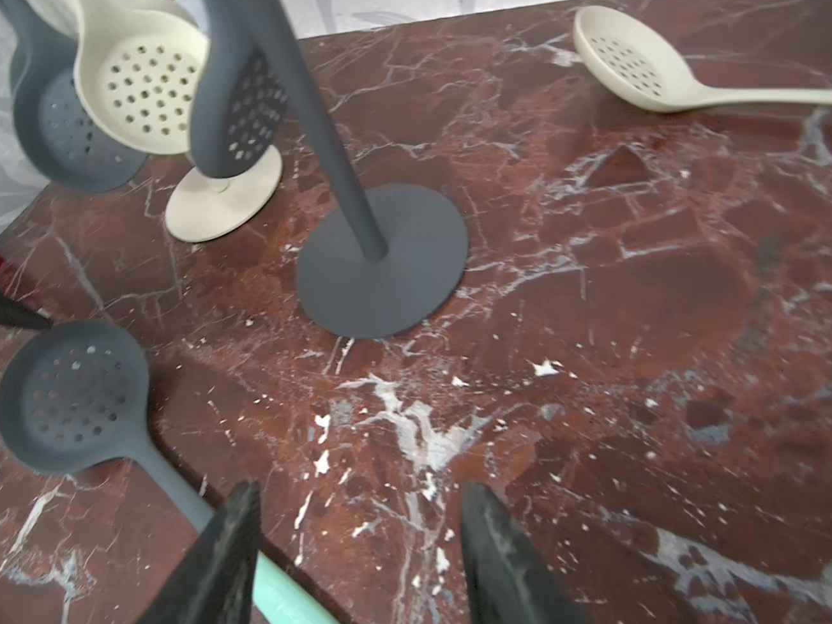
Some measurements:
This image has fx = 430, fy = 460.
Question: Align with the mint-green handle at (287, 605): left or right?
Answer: left

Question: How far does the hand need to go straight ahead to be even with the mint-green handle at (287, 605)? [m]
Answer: 0.057

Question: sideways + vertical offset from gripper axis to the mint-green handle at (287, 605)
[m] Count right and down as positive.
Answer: (-0.035, 0.155)

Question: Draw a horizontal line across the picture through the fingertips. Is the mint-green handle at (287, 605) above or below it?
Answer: below

